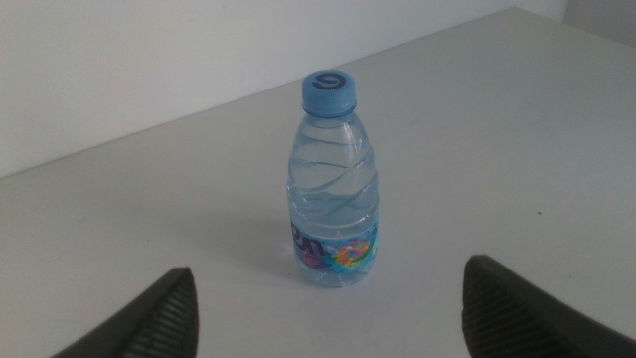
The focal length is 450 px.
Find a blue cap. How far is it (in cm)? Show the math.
Location: (328, 85)
Edges: (302, 93), (355, 93)
Apparent size = 355 - 302 = 53 px
Real size: about 3.1 cm
Distance = focal length * real size / apparent size = 450 * 3.1 / 53 = 26.3 cm
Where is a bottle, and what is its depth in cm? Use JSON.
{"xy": [332, 179], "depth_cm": 28.5}
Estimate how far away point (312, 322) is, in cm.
33.1
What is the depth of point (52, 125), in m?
0.493
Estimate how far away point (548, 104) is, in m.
0.541
